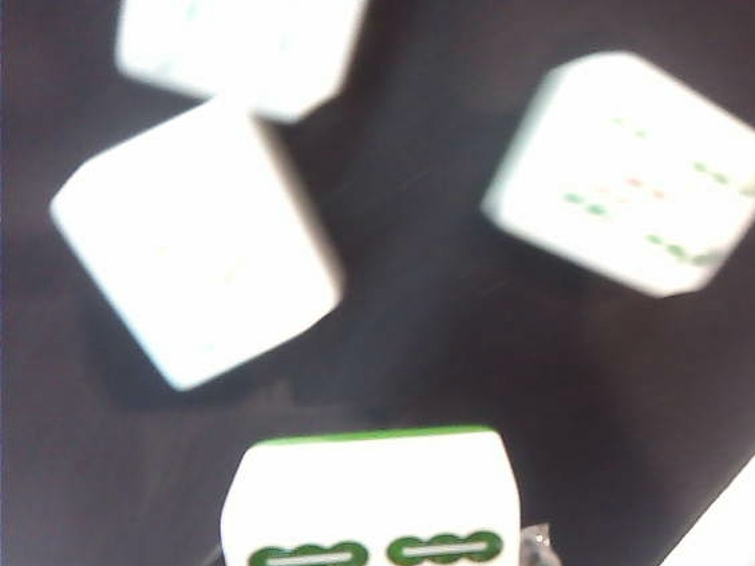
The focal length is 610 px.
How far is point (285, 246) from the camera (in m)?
0.125
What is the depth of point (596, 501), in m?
0.185
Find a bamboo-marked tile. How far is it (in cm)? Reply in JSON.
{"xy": [371, 549], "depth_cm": 9.4}
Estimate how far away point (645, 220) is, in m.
0.130
